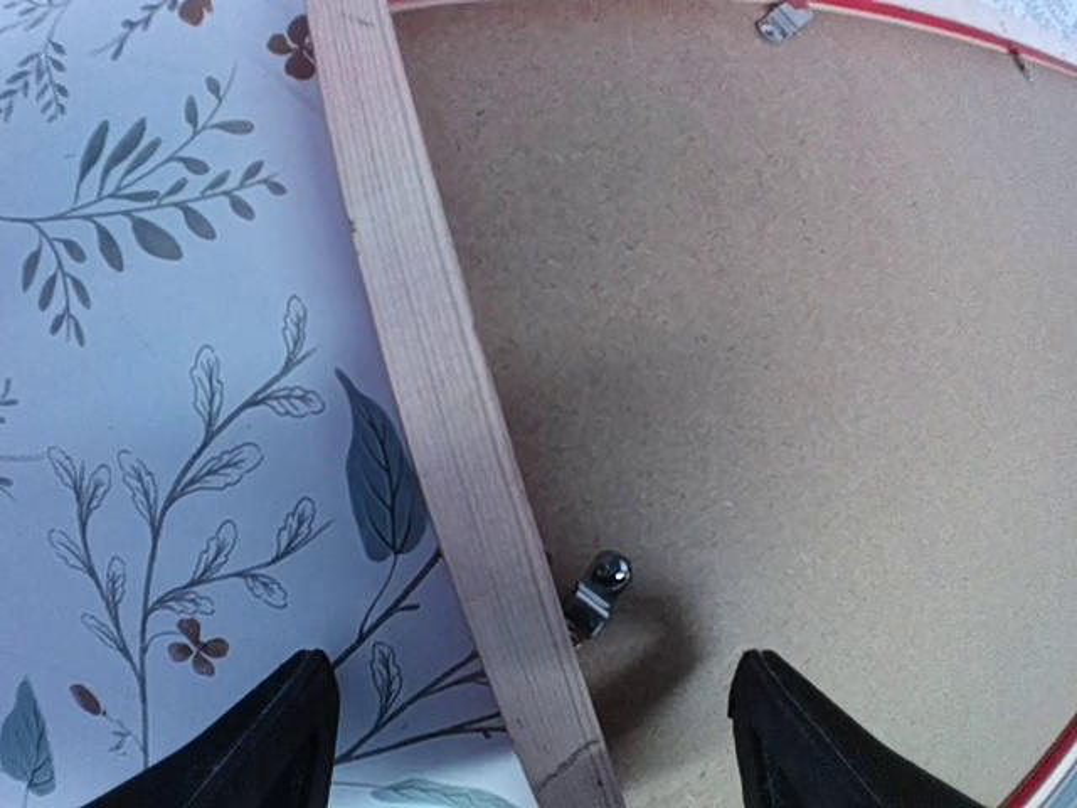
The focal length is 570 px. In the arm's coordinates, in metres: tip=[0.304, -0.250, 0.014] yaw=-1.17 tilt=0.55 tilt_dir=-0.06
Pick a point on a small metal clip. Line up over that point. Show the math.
Small metal clip: at (593, 593)
Spot straight below the gripper: (535, 686)
Error right in the image ~ 0.011 m
Error up in the image ~ 0.016 m
Image right, in the arm's axes = (cos(yaw), sin(yaw)) = (cos(-1.17), sin(-1.17)) = (0.390, -0.921)
Image up, in the arm's axes = (-sin(yaw), cos(yaw)) = (0.921, 0.390)
Move = error right * image right + error up * image up = 0.011 * (0.390, -0.921) + 0.016 * (0.921, 0.390) = (0.019, -0.004) m
New position = tip + move = (0.304, -0.250) + (0.019, -0.004) = (0.323, -0.254) m
Length of the move = sqrt(0.019**2 + (-0.004)**2) = 0.019 m
Lined up before the move (within 0.02 m)? 0.019 < 0.02, so yes
